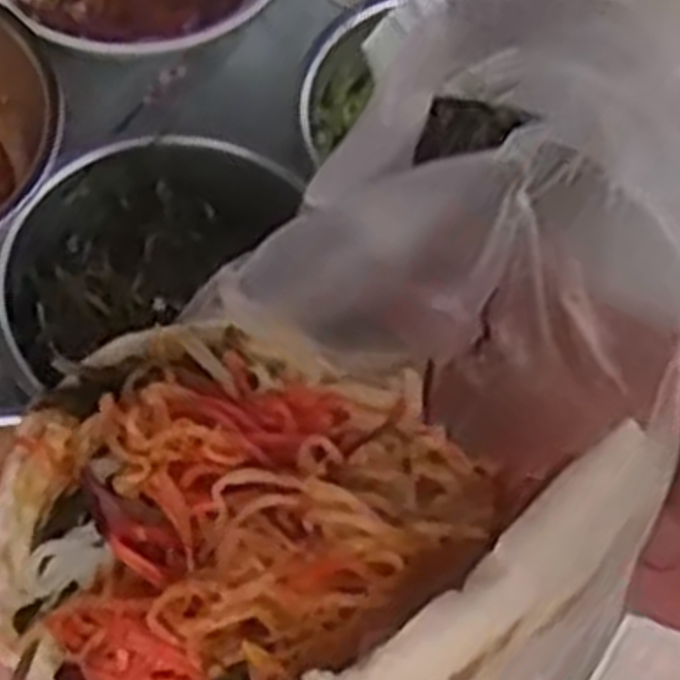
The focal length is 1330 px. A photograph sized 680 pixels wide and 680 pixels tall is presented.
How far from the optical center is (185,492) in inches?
11.04

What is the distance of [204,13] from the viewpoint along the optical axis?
0.85m

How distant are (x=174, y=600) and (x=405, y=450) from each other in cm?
6.1

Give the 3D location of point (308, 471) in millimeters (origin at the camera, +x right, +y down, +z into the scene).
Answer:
(-7, 27, 277)

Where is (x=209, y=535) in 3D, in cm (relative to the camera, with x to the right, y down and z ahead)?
(-2.7, 4.1, 27.6)

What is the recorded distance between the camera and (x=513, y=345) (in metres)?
0.33

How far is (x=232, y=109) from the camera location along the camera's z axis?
90.1 centimetres

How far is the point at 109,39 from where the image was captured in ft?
2.71

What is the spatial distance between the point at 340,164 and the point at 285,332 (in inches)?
2.04

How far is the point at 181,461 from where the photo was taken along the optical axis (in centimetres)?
28.0

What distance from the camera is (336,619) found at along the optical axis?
26.3 cm

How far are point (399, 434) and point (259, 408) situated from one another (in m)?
0.03

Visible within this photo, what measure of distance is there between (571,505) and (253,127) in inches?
26.88

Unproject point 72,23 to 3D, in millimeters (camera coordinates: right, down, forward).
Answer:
(-168, -199, 835)

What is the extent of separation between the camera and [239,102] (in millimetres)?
902

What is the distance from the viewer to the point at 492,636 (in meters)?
0.24
